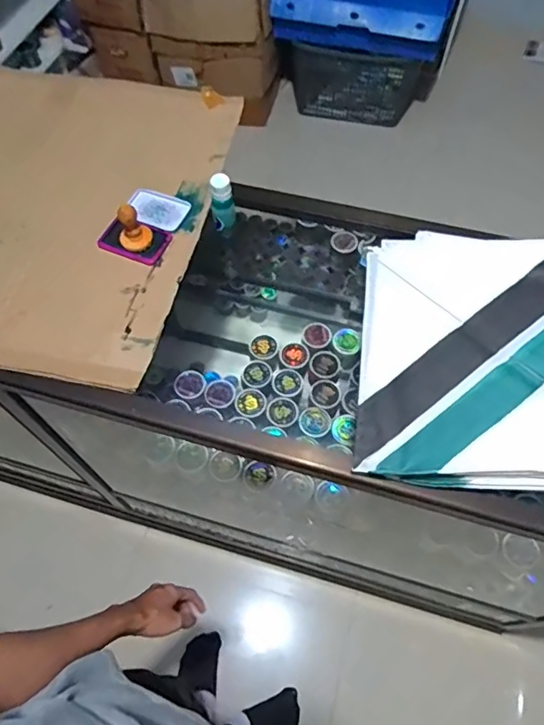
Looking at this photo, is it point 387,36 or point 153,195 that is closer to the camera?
point 153,195

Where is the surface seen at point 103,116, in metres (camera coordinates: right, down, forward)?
(-0.343, -0.502, 1.062)

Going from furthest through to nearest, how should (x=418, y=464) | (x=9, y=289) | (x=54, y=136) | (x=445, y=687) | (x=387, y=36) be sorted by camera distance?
(x=387, y=36)
(x=445, y=687)
(x=54, y=136)
(x=9, y=289)
(x=418, y=464)

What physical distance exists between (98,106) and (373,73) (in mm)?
1533

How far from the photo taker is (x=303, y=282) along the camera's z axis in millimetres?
1473

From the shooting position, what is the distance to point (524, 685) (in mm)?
1563

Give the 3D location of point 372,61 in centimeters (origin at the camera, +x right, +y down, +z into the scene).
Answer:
(41.3, -123.7, 214.5)

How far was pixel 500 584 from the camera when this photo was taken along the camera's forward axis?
1.071 metres

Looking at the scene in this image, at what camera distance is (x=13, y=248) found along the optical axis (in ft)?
2.691

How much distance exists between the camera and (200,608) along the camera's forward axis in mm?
779

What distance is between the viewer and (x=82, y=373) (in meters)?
0.699

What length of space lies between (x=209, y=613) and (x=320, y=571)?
0.829 meters

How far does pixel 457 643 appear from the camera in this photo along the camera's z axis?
1.772m

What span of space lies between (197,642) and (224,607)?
23.58 inches

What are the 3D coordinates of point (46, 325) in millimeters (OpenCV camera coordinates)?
(-317, -52, 733)

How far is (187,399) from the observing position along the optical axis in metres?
0.944

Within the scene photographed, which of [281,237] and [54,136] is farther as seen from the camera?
[281,237]

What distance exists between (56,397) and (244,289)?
0.767 metres

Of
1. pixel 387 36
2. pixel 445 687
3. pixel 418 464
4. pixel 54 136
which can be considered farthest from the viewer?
pixel 387 36

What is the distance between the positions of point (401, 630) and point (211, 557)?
0.760m

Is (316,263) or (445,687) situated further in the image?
(445,687)

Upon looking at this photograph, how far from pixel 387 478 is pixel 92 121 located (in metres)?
0.911

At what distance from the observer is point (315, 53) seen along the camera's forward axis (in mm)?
2172
